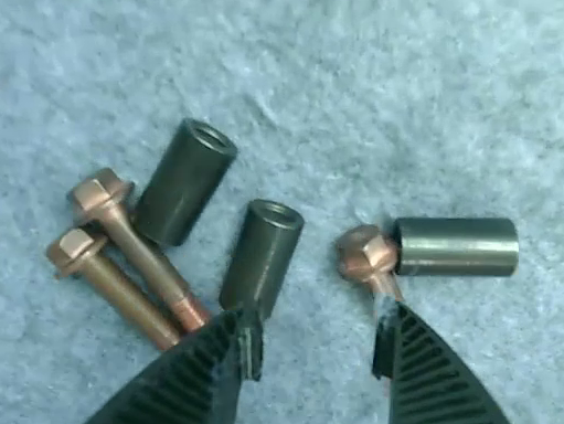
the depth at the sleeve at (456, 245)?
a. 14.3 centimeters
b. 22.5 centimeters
a
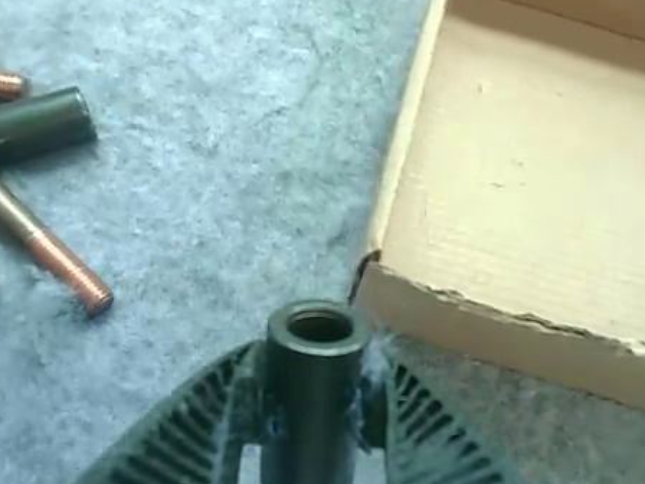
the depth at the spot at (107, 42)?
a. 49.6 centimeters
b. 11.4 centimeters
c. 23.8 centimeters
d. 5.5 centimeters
c
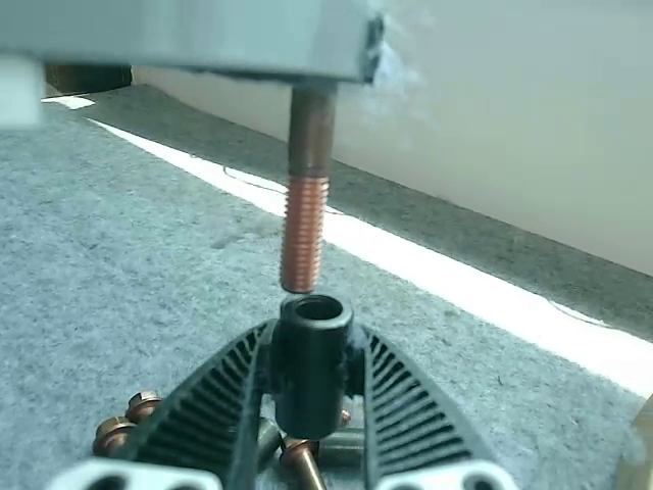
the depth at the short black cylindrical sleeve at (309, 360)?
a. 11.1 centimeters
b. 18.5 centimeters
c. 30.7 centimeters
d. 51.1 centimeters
a
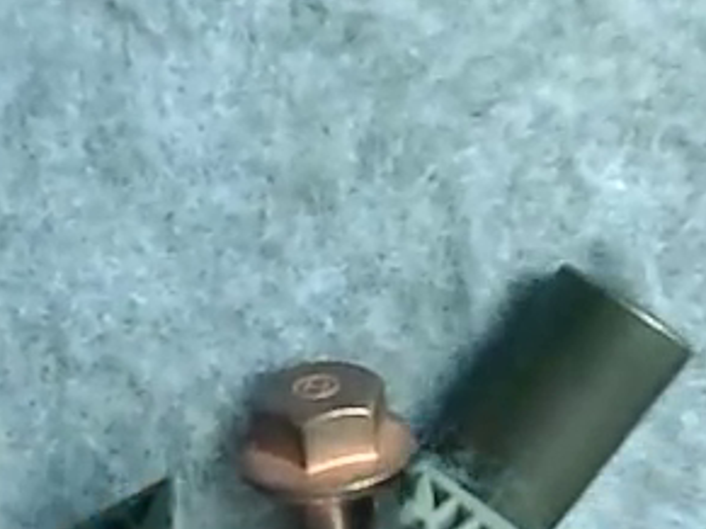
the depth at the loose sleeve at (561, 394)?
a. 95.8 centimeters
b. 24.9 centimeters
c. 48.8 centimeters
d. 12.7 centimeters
d
